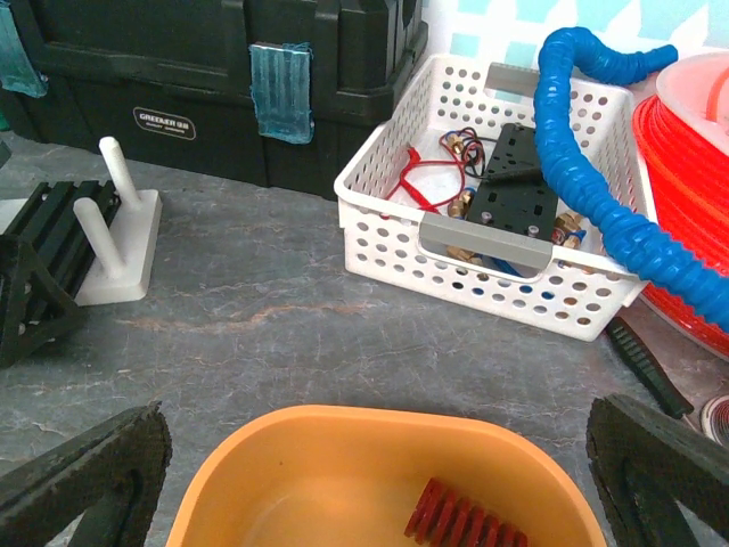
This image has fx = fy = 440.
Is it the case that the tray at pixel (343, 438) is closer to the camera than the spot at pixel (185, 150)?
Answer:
Yes.
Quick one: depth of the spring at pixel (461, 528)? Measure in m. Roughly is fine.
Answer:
0.20 m.
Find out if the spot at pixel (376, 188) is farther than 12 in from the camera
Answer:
Yes.
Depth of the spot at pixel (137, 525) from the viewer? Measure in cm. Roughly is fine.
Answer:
9 cm.
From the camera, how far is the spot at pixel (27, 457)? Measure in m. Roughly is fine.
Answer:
0.24 m.
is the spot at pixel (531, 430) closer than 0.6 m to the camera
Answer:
Yes.
